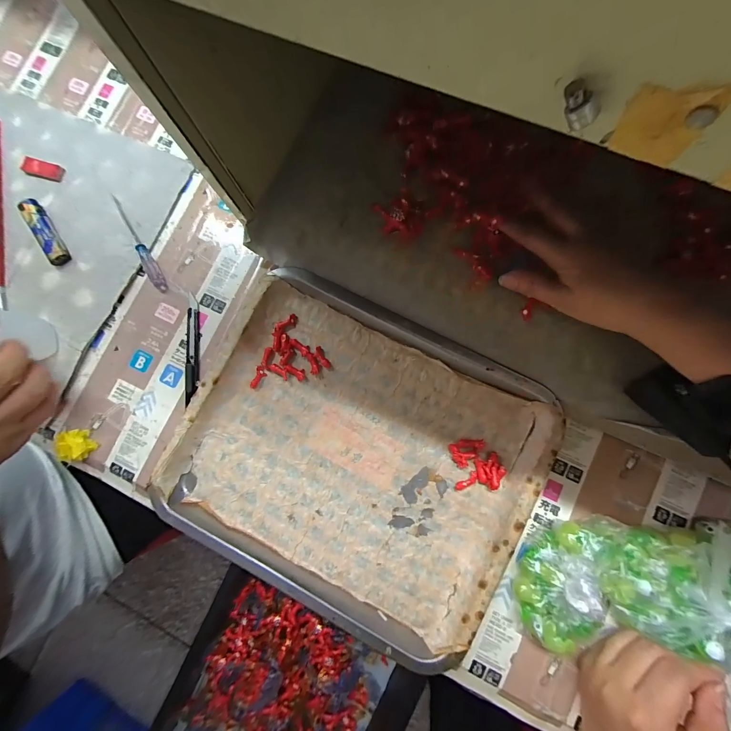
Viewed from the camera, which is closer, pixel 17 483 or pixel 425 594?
pixel 425 594

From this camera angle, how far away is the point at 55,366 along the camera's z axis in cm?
31.9

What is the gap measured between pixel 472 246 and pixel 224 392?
0.277m

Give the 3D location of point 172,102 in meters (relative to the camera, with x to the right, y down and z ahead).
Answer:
(-0.122, -0.165, 0.200)

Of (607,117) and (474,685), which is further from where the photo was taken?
(474,685)

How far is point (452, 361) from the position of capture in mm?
296

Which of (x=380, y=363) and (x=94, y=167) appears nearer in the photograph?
(x=380, y=363)

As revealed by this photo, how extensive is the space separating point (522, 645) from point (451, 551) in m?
0.098

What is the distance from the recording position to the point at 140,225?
0.348 meters

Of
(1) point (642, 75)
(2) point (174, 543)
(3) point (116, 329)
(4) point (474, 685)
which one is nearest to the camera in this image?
(1) point (642, 75)

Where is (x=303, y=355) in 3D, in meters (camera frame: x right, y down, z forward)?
(-0.061, -0.010, 0.315)

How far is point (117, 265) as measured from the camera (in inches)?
13.28

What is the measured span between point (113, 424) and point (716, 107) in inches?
17.55

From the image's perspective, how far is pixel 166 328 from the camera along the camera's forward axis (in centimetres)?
33.3

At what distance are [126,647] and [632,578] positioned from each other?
4.754ft

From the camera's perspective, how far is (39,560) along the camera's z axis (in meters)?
0.430

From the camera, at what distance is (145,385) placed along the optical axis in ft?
1.084

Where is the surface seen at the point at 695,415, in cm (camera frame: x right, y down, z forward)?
(23.8, 3.6, 22.9)

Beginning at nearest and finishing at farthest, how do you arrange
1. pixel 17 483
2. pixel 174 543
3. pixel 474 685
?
pixel 474 685
pixel 17 483
pixel 174 543

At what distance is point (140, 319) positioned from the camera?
33.5 centimetres

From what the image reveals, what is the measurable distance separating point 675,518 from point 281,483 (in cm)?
36.2

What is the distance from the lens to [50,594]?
1.445 ft

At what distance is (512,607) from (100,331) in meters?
0.480
